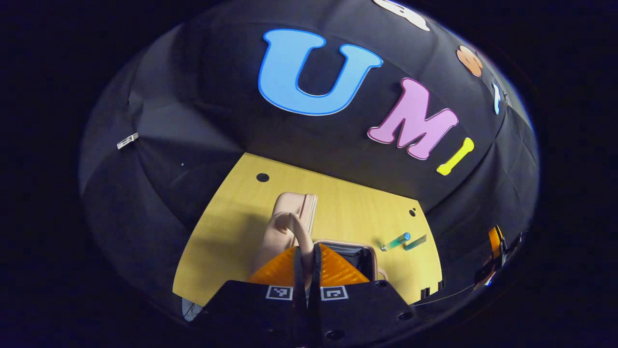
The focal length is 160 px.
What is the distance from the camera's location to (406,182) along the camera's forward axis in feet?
2.244

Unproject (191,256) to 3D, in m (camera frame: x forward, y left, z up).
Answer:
(0.294, 0.342, -0.266)

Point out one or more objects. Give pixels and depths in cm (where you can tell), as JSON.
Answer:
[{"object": "teal tube", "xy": [415, 242], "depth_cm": 50.0}, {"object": "pink suitcase", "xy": [289, 217]}, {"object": "table", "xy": [227, 226], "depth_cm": 42.7}]

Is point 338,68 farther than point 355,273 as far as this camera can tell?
Yes

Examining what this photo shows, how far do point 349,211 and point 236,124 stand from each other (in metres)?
0.616

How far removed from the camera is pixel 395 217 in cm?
68.5

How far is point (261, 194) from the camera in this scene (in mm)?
580

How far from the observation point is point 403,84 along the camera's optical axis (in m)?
0.329

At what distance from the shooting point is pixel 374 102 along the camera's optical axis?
1.315 ft

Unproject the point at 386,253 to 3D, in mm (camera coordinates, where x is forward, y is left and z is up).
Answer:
(508, -321, -360)

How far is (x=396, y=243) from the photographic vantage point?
0.465 meters

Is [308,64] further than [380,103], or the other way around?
[380,103]

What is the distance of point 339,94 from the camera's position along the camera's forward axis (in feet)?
1.268

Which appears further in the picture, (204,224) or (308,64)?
(204,224)

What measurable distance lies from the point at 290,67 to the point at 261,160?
506mm

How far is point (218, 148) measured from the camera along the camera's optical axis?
595 millimetres

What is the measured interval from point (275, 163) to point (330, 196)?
317 millimetres

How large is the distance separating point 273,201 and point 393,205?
2.083 feet
